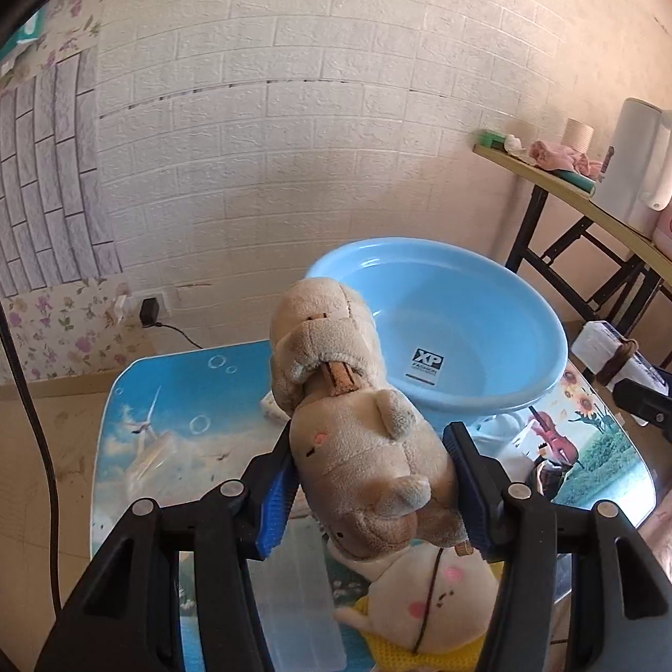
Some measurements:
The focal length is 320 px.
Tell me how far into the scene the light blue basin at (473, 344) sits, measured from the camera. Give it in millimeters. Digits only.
367
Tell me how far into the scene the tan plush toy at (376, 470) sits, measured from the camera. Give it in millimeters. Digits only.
81
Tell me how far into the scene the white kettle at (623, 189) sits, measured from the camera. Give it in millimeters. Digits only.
324
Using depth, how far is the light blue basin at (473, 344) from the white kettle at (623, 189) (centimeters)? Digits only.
35
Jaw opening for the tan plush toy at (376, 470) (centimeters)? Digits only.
4
